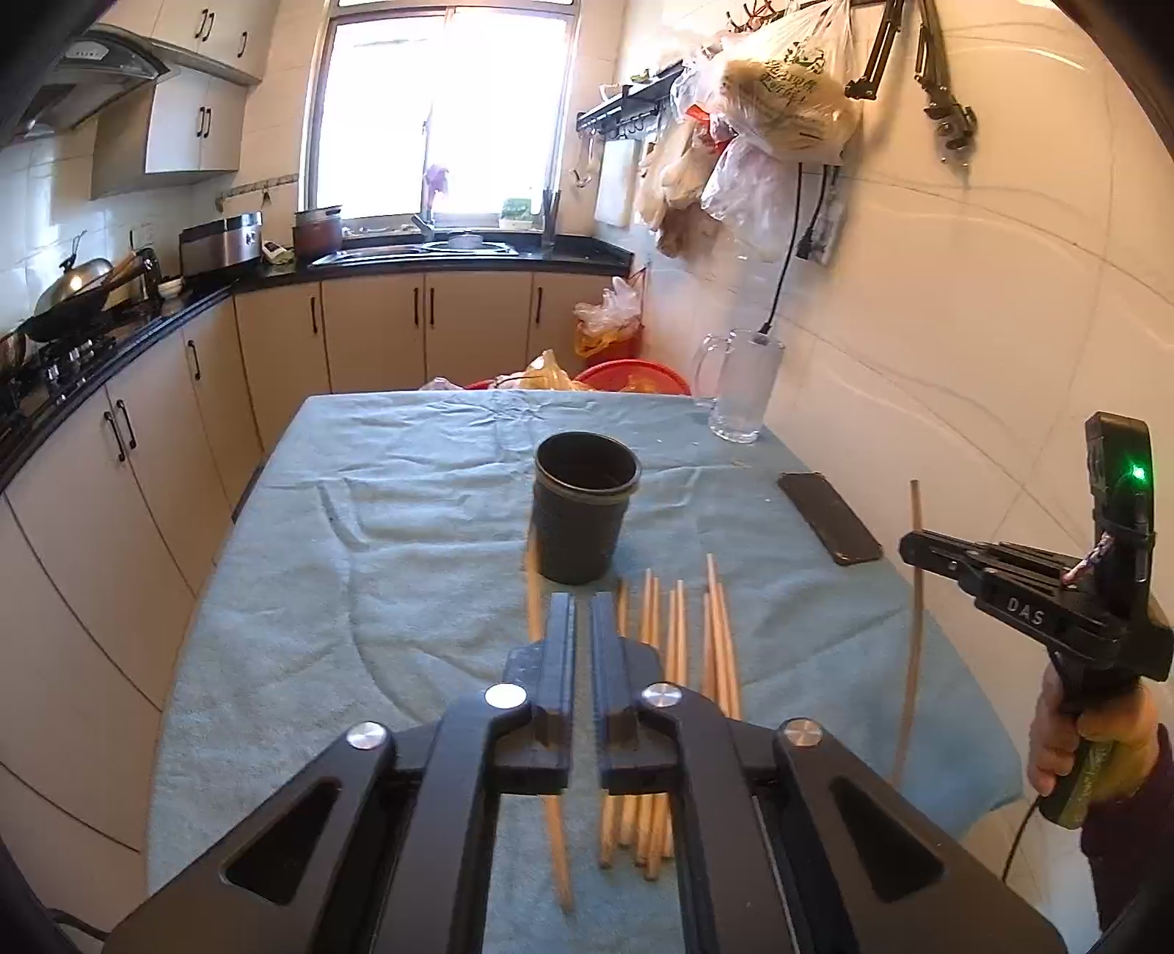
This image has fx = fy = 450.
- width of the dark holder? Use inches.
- 2.7 inches
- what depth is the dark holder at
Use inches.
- 14.6 inches
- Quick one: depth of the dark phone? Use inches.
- 17.8 inches
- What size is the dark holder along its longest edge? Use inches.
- 4.8 inches
